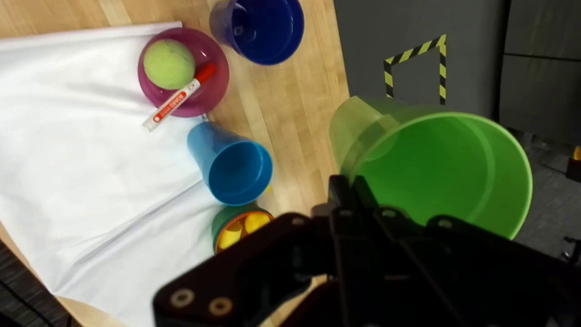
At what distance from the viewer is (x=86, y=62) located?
434 millimetres

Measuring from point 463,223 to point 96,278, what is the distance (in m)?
0.578

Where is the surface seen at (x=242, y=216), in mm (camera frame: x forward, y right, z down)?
(562, -82, 90)

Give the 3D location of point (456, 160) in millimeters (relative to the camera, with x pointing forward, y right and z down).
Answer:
(213, 106, -2)

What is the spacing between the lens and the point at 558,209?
312.5 cm

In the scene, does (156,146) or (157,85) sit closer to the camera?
(157,85)

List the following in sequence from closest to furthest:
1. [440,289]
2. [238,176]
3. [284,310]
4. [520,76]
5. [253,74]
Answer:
[440,289] → [284,310] → [238,176] → [253,74] → [520,76]

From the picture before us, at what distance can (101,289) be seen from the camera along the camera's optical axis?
54.2 cm

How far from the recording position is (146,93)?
45.7 cm

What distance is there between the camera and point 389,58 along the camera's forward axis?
5.742ft

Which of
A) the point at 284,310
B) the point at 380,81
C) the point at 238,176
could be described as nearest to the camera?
the point at 284,310

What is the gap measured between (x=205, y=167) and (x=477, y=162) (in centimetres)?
29.9

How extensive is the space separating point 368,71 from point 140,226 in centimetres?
146.5

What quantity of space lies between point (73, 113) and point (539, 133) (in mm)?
2357

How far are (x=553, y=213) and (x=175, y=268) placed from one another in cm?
368.6

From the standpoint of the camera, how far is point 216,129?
48.0cm

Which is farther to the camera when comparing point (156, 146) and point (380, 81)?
point (380, 81)

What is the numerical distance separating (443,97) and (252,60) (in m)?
1.916

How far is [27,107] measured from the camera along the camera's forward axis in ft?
1.391

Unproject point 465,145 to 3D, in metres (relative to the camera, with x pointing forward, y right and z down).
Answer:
(0.206, 0.108, -0.011)

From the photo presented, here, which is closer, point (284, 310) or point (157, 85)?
point (284, 310)

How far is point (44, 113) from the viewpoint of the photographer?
0.433 metres

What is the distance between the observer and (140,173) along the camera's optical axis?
51.0 centimetres
